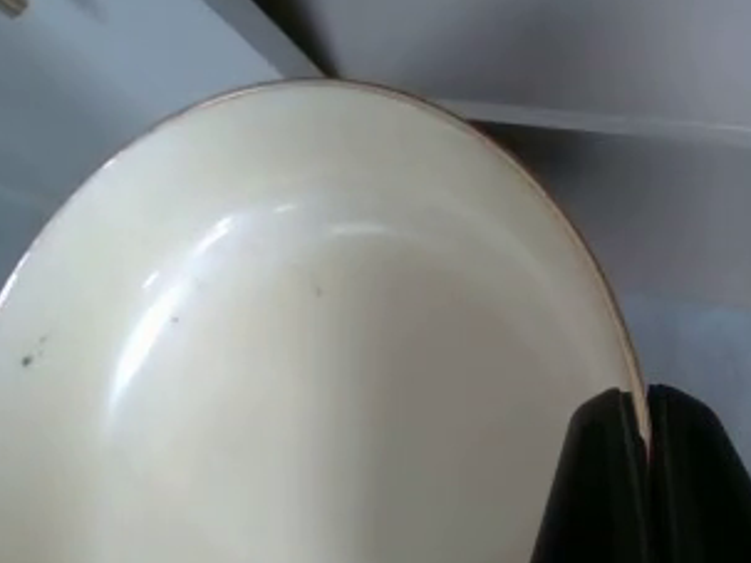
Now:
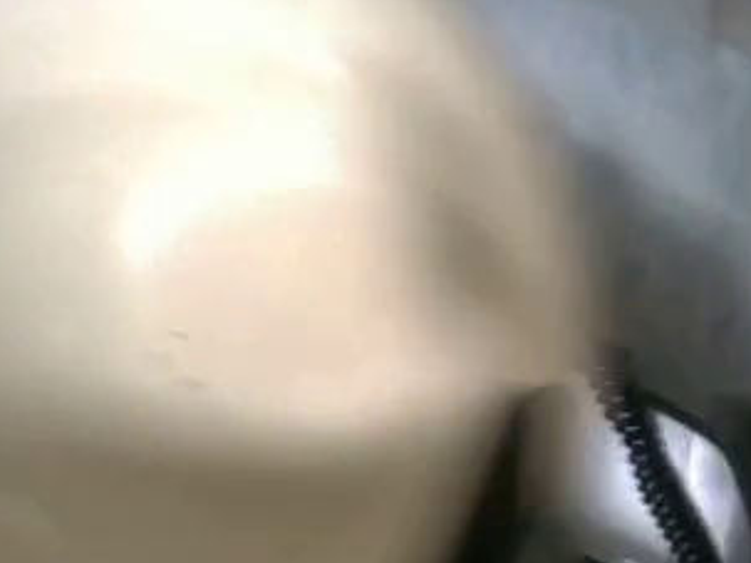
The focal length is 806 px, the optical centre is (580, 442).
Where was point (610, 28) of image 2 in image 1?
hidden
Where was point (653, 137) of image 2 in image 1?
hidden
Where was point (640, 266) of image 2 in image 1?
hidden
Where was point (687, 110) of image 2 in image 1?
hidden
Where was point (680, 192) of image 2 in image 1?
hidden
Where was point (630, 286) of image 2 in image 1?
hidden
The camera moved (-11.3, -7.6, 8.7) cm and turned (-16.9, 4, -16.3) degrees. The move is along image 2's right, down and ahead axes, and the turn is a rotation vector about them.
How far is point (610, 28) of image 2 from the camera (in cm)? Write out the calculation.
Match in image 1: hidden, so can't triangulate
Depth by eye ≈ 63.6 cm
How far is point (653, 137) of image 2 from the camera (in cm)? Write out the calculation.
Match in image 1: hidden, so can't triangulate
Depth by eye ≈ 65.1 cm
